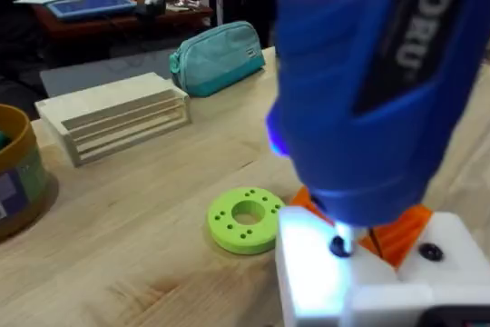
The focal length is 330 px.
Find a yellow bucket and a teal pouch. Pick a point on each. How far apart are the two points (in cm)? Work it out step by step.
Yellow bucket: at (15, 175), depth ≈ 32.1 cm
Teal pouch: at (217, 57), depth ≈ 62.8 cm
Offset across the image ≈ 26.0 cm
Depth offset = 62.8 − 32.1 = 30.7 cm
Total distance = √(offset across the image² + depth offset²) = √(26.0² + 30.7²) = 40.2 cm
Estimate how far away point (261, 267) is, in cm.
33.4
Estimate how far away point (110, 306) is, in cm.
29.4
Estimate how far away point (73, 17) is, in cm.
125.9
